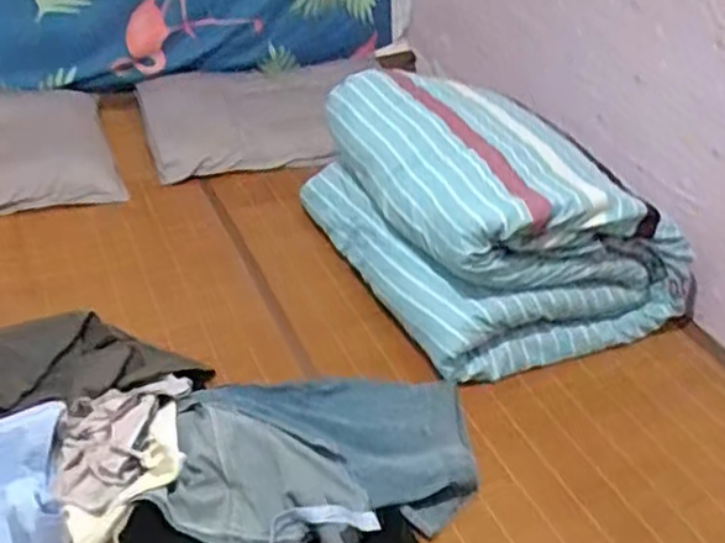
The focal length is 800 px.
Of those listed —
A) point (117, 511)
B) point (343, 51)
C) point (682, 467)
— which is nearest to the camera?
point (117, 511)

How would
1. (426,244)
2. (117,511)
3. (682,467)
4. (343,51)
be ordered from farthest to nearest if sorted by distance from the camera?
(343,51)
(426,244)
(682,467)
(117,511)

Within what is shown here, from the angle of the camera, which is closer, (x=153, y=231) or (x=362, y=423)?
(x=362, y=423)

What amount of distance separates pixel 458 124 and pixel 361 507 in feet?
2.72

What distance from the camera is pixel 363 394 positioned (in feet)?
4.49

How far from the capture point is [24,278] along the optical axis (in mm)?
1668

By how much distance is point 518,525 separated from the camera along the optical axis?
1.20 meters

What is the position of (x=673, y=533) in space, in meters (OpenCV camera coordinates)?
(0.467, 0.394, 1.215)

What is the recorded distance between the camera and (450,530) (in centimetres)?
114.8

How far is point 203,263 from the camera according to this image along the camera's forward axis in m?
1.81

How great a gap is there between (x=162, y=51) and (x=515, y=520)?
1562 millimetres

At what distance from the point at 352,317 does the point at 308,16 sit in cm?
104.7

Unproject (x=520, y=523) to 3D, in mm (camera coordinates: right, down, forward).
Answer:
(236, 377, 1203)

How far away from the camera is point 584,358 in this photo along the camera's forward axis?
148.1cm

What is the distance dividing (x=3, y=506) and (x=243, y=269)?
0.86m

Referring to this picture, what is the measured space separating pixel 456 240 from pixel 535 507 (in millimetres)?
450

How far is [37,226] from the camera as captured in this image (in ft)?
5.79

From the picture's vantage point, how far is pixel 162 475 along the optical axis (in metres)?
1.01

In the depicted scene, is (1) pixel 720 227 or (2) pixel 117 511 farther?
(1) pixel 720 227

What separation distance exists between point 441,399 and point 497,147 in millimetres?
534

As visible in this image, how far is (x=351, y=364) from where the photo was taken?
1628 millimetres

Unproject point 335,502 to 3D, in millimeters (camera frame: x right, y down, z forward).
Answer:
(-36, 303, 1047)

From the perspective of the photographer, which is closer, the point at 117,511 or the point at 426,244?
the point at 117,511
